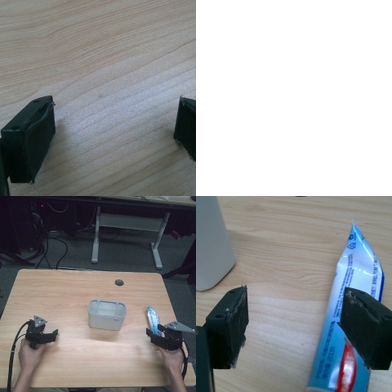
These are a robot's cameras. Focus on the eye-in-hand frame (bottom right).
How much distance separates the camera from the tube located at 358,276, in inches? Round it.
The depth is 7 in.
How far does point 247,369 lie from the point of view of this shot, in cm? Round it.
15 cm, roughly.
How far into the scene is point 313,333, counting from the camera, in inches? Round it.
Looks like 7 in.
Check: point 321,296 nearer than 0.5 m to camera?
Yes
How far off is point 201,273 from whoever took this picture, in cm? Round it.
Close to 18 cm.
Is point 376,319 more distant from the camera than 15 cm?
No
